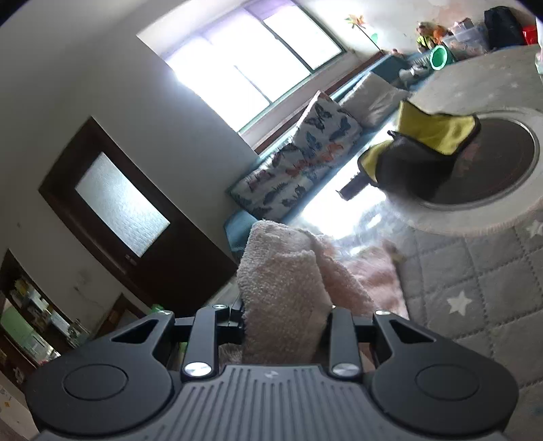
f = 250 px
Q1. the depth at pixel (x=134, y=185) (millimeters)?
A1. Maybe 1958 mm.

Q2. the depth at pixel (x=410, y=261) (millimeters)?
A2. Maybe 248 mm.

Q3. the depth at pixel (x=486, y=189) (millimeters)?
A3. Maybe 217 mm.

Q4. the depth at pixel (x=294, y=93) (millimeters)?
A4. Maybe 2518 mm.

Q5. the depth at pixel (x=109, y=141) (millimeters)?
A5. Maybe 1723 mm.

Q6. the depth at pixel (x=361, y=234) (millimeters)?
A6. Maybe 355 mm.

